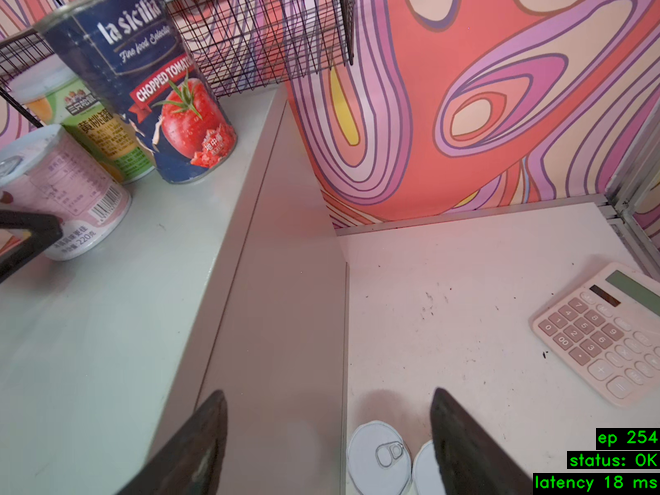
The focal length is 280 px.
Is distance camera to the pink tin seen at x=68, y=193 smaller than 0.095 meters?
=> no
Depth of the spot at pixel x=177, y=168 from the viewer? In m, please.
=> 0.211 meters
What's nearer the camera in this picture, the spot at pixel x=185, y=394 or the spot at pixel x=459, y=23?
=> the spot at pixel x=185, y=394
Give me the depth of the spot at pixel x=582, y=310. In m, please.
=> 0.392 meters
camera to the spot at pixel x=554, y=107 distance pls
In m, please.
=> 0.434 meters
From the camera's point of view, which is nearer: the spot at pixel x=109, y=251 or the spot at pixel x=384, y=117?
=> the spot at pixel x=109, y=251
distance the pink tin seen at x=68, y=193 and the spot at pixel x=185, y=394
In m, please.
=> 0.163 meters
